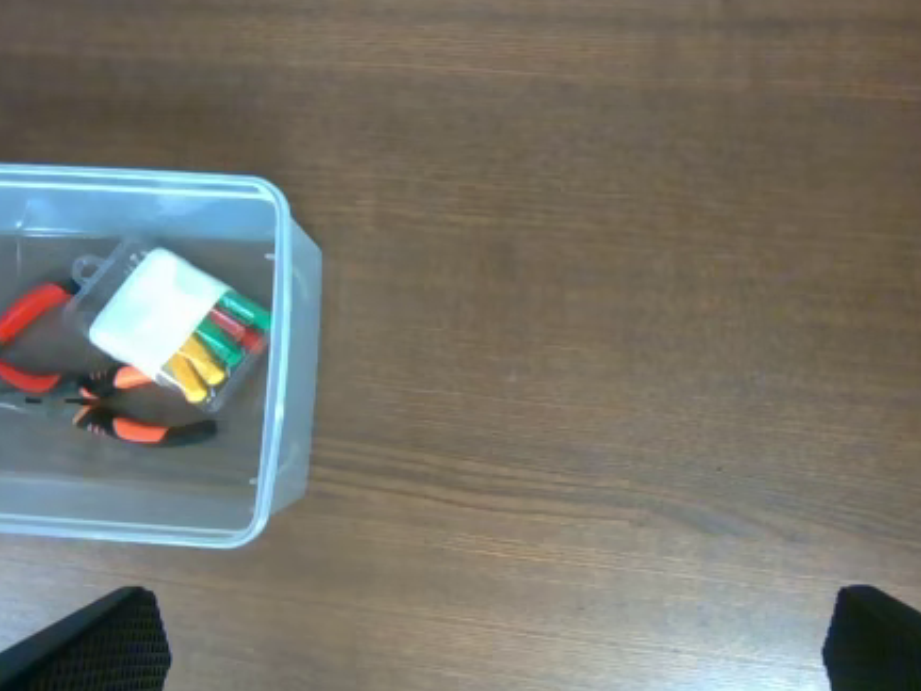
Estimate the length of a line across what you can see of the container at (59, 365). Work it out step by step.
Physical size ≈ 18.8 cm
Edges: (52, 533), (68, 169)
Size in pixels = sqrt((68 - 52)^2 + (533 - 169)^2) = 364 px
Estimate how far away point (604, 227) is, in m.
0.434
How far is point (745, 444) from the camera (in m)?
0.421
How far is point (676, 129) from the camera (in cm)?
43.5
